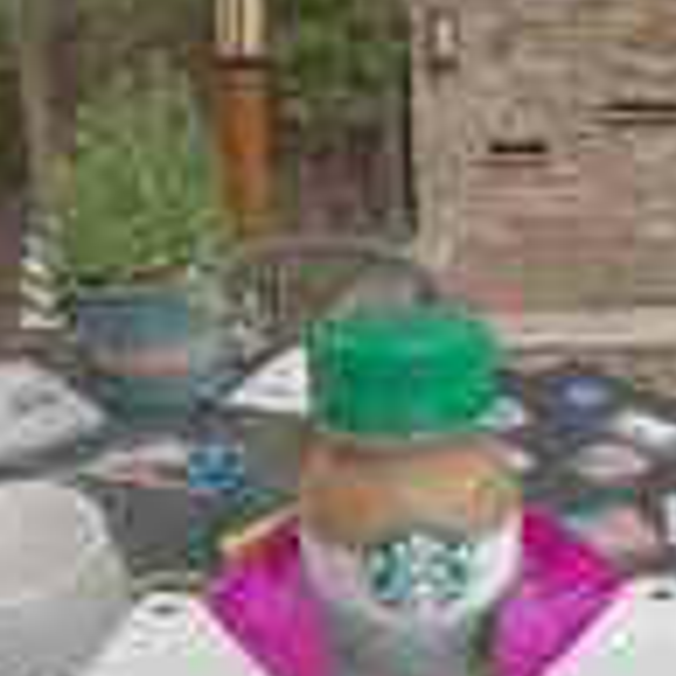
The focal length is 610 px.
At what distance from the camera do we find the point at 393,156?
3089 millimetres

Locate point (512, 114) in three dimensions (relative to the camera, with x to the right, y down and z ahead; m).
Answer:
(0.908, -1.169, 2.970)

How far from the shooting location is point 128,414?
0.515 metres

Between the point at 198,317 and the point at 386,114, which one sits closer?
the point at 198,317

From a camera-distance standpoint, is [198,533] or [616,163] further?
[616,163]

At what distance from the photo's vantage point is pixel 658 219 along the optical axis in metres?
2.898

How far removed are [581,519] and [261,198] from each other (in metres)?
2.382

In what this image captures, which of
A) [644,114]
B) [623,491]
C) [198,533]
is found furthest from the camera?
[644,114]

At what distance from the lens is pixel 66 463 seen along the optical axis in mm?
426

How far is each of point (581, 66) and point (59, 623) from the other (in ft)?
10.858

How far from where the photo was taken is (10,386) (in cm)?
53.6

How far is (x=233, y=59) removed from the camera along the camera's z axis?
7.624ft

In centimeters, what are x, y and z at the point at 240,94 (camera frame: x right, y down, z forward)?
(-42.5, -99.4, 236.8)

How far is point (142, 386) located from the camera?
0.527 meters

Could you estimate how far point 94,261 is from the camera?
511mm

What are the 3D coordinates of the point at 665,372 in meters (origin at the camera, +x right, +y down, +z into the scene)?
(0.884, 0.116, 1.495)

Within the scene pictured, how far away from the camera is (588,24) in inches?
106.56

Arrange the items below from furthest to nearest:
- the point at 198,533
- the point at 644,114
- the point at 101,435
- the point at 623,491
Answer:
the point at 644,114, the point at 101,435, the point at 198,533, the point at 623,491

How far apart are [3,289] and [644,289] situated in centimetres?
435.1

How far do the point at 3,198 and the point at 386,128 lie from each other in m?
2.782

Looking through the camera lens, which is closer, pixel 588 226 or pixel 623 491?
pixel 623 491

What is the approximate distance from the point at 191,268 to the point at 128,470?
185mm

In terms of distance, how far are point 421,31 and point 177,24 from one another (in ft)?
4.532
